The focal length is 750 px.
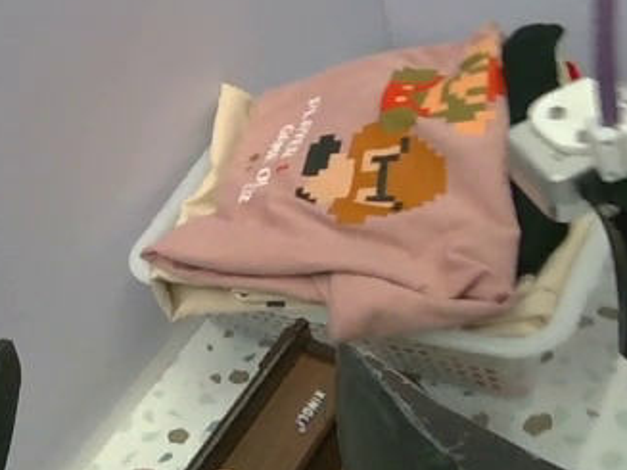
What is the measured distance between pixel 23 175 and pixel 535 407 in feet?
1.330

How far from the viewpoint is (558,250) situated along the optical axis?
497mm

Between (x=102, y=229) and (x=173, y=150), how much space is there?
104 millimetres

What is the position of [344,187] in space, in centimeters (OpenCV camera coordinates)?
(2.1, -3.5, 56.2)

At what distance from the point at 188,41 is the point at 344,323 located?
325mm

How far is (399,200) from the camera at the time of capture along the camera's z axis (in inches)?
21.27

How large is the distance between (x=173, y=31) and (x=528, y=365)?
0.393 meters

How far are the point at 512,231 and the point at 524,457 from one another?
414mm

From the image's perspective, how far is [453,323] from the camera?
0.464 m

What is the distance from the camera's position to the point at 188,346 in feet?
2.190

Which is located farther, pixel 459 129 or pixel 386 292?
pixel 459 129

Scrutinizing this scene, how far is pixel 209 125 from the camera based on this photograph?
704mm

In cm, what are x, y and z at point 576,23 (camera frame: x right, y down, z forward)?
(27.8, -22.5, 83.8)

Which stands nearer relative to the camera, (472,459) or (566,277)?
(472,459)

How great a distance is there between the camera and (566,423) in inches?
20.92

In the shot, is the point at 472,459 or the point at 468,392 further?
the point at 468,392

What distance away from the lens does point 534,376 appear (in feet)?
1.810

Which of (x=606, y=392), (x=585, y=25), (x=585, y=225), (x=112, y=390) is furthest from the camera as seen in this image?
(x=585, y=25)

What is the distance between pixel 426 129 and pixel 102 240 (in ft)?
0.908

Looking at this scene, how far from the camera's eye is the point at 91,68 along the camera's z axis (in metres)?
0.572

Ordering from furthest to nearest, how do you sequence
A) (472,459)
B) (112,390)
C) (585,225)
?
(112,390) → (585,225) → (472,459)

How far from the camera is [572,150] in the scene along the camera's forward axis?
0.960ft

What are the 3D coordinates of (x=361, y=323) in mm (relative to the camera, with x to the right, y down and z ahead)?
(28, 54, 468)
